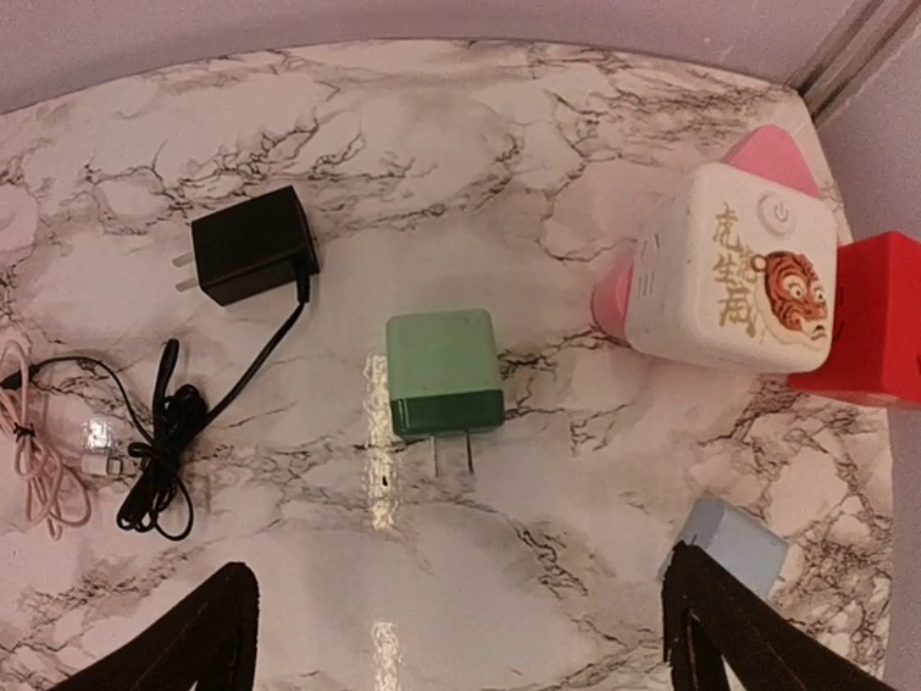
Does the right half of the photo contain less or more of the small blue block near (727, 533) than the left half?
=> more
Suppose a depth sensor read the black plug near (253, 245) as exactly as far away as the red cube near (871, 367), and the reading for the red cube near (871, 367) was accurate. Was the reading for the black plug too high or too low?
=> too low
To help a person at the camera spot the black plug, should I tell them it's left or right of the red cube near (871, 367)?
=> left
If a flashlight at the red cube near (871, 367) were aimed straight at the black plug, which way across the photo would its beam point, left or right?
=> left
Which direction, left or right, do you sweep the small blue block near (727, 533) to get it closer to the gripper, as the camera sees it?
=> left
